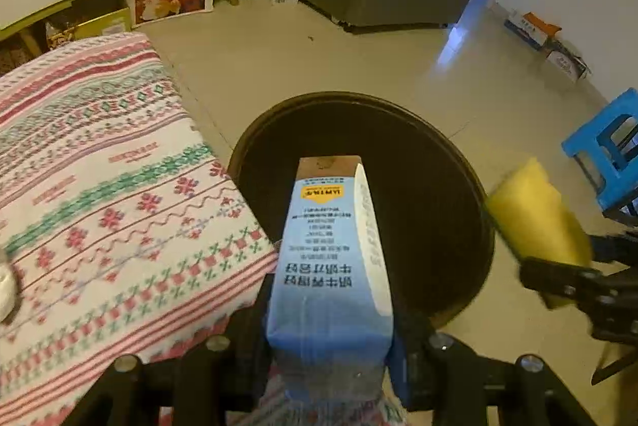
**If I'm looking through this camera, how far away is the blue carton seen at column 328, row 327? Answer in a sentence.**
The blue carton seen at column 328, row 327 lies at roughly 80 millimetres from the camera.

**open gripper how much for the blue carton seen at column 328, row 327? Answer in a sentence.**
Edge to edge, the blue carton seen at column 328, row 327 spans 36 millimetres.

